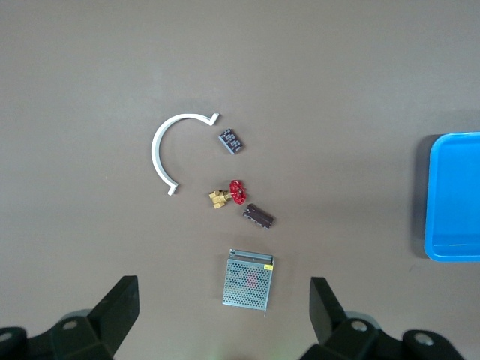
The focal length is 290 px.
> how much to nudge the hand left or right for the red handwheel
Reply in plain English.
Close to 0.2 cm right.
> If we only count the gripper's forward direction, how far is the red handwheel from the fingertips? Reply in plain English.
Approximately 42.7 cm.
